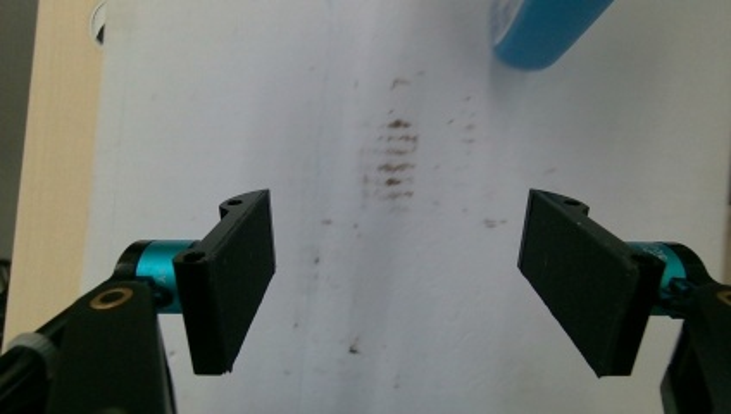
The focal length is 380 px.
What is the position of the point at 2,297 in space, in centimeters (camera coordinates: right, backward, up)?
(-29.2, -29.9, -7.3)

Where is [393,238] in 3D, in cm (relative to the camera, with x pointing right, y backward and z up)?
(1.8, -23.4, -2.0)

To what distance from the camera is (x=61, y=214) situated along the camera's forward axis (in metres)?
0.276

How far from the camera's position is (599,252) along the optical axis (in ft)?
0.255

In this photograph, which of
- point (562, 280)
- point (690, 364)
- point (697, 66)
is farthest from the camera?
point (697, 66)

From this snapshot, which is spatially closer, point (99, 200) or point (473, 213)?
point (473, 213)

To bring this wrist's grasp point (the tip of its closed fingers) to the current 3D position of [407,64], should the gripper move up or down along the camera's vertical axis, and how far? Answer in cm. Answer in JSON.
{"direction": "up", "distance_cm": 9.2}

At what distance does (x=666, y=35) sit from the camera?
196 mm

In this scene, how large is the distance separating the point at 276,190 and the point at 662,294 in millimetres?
208

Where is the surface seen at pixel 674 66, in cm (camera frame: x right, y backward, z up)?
(16.4, -19.7, 7.5)

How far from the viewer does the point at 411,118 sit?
22.4 centimetres

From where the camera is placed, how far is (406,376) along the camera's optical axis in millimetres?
244

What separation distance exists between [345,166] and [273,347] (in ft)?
0.441

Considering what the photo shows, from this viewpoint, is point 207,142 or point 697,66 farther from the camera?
point 207,142

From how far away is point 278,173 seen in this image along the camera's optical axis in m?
0.243

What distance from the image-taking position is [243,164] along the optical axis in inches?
9.68

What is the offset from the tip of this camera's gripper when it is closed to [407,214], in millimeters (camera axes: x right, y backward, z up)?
(16, -118, 3)

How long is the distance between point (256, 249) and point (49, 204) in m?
0.275

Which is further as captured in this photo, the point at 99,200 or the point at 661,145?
the point at 99,200

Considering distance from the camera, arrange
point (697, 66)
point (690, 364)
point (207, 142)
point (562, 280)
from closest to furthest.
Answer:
point (690, 364) < point (562, 280) < point (697, 66) < point (207, 142)

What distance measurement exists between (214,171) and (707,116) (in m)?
0.289

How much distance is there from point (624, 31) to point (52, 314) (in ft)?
1.415

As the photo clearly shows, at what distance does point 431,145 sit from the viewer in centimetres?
22.4

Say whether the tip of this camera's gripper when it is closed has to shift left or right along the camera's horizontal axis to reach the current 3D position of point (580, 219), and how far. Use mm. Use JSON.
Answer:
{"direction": "right", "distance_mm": 41}

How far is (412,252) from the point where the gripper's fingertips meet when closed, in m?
0.123

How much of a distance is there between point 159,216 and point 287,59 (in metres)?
0.140

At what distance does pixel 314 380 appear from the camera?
25.5cm
